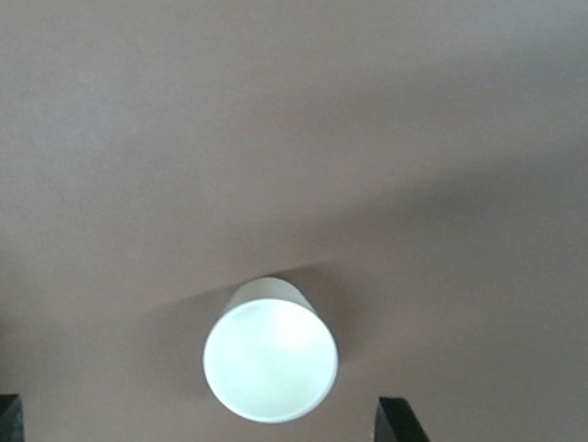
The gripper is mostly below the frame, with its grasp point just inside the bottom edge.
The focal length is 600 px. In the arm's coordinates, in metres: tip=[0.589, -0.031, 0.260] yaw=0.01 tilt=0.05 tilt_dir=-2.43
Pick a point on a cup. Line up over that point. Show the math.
Cup: at (270, 351)
Where the gripper would land: (236, 246)
Error right in the image ≈ 0.023 m
Error up in the image ≈ -0.048 m
Image right, in the arm's axes = (cos(yaw), sin(yaw)) = (cos(0.01), sin(0.01)) = (1.000, 0.010)
Image up, in the arm's axes = (-sin(yaw), cos(yaw)) = (-0.010, 1.000)
Move = error right × image right + error up × image up = 0.023 × (1.000, 0.010) + (-0.048) × (-0.010, 1.000) = (0.023, -0.048) m
Goal = tip + move = (0.589, -0.031) + (0.023, -0.048) = (0.612, -0.079) m
Distance to move = √(0.023² + (-0.048)²) = 0.053 m
Lined up before moving (within 0.02 m)? 0.053 ≥ 0.02, so no
